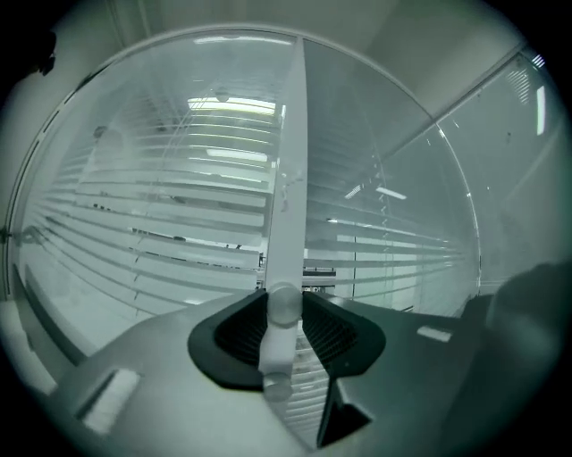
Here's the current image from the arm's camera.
In this image, which is closer: the slim white plastic blind wand at (x=284, y=305) or the surface at (x=356, y=168)? -> The slim white plastic blind wand at (x=284, y=305).
Give the depth of the surface at (x=348, y=314) relative to the camera. -> 6.0 centimetres.
Distance of the surface at (x=340, y=120) from the lens? -> 23.1 centimetres.
In this image, is the surface at (x=378, y=296) over 34 centimetres away from the camera? -> Nope.
